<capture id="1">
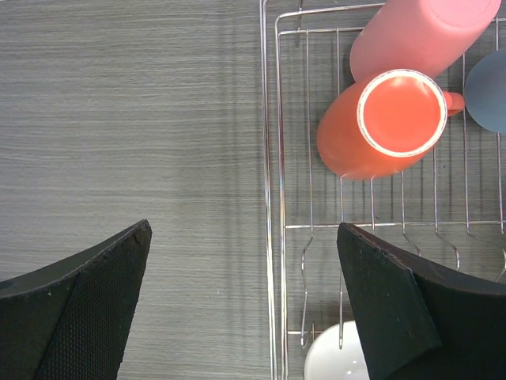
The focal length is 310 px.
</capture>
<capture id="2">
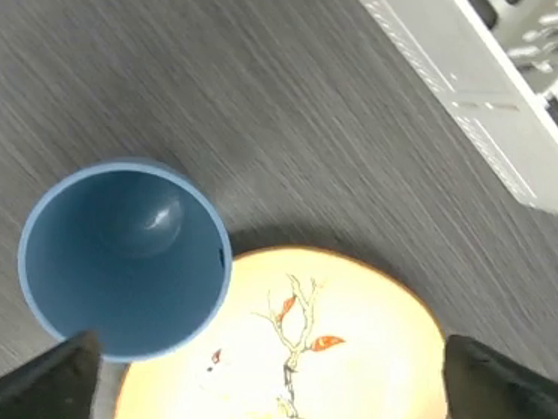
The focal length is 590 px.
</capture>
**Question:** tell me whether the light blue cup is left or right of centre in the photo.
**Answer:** left

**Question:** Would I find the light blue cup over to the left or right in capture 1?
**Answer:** right

